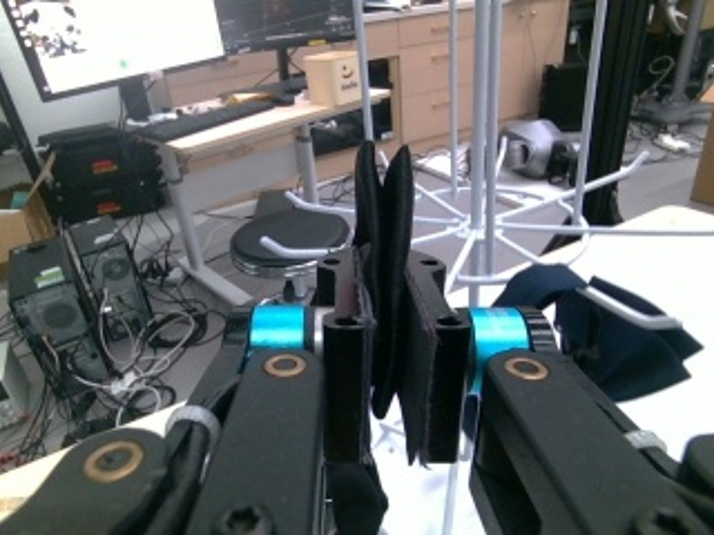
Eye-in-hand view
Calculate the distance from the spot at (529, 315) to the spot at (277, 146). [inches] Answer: 77.5
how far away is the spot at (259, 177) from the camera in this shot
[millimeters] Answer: 1969
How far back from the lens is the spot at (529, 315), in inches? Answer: 3.5
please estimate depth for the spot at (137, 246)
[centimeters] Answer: 222.3
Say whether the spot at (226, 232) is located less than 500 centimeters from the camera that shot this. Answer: yes
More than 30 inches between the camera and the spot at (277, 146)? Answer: yes
